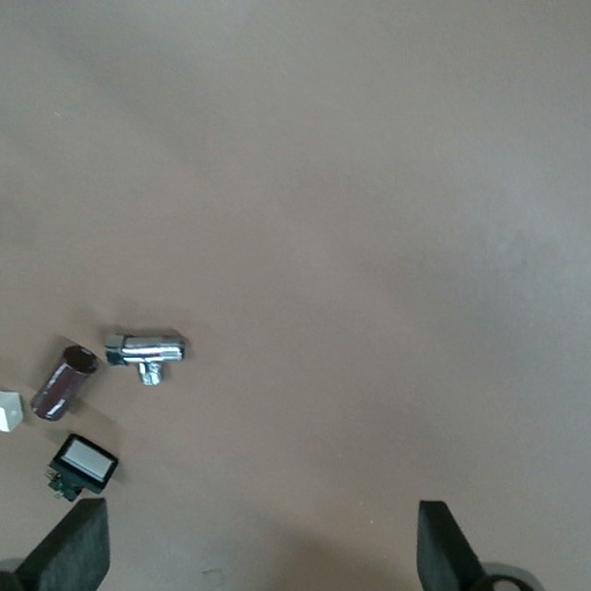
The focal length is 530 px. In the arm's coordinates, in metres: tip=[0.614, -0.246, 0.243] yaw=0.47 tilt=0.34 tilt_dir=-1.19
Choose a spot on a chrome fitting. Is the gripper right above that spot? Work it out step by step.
Chrome fitting: at (145, 353)
Spot straight below the gripper: (291, 275)
Offset right in the picture: about -0.112 m
Offset up in the picture: about -0.055 m
Picture right, in the arm's axes = (cos(yaw), sin(yaw)) = (cos(0.47), sin(0.47)) = (0.892, 0.453)
Picture up, in the arm's axes = (-sin(yaw), cos(yaw)) = (-0.453, 0.892)
Move = offset right * picture right + offset up * picture up = -0.112 * (0.892, 0.453) + (-0.055) * (-0.453, 0.892) = (-0.075, -0.100) m
Target = tip + move = (0.614, -0.246) + (-0.075, -0.100) = (0.539, -0.346) m
Distance to move = sqrt((-0.075)^2 + (-0.100)^2) = 0.125 m
Lined up (within 0.02 m)? 0.125 >= 0.02, so no
